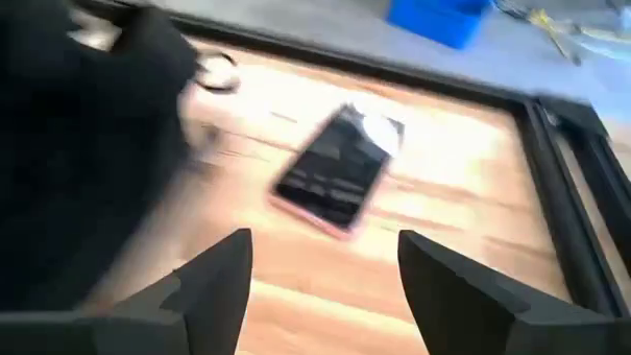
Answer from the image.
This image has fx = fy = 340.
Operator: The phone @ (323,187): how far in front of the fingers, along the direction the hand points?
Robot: 0.168 metres.
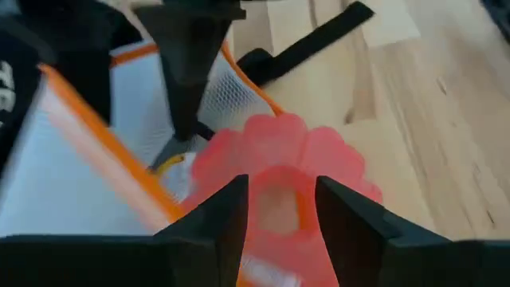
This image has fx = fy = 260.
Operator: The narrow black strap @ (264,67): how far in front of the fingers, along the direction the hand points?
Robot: 0.194 metres.
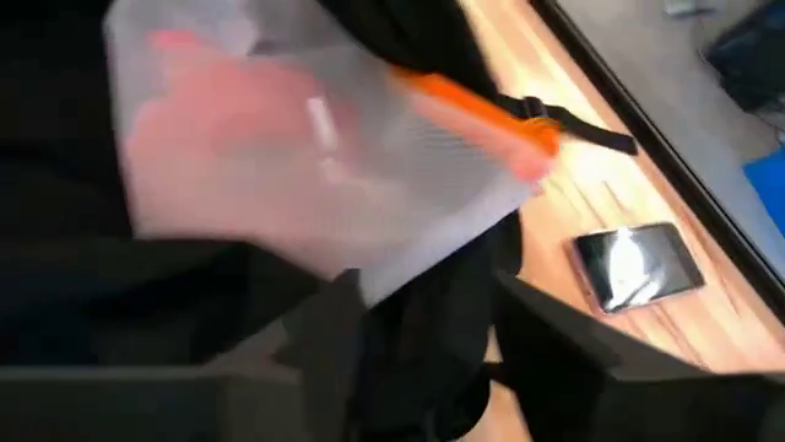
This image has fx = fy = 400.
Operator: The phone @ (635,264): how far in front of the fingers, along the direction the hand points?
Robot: 0.236 metres.
